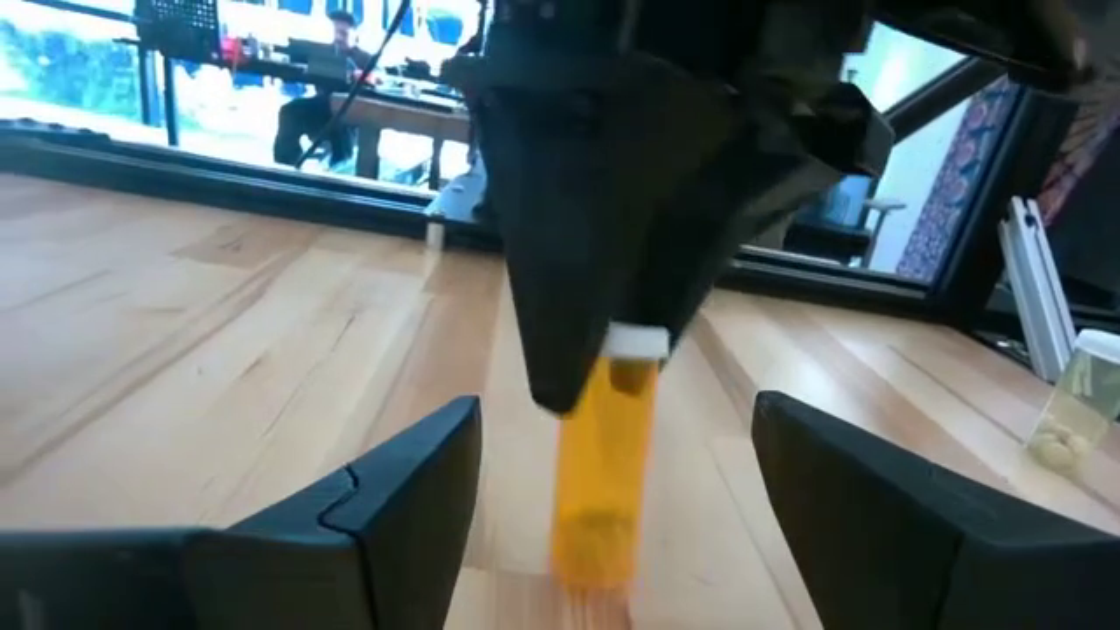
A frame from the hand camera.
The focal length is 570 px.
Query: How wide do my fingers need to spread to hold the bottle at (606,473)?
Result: Roughly 0.9in.
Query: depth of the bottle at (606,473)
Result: Its depth is about 5.5in.
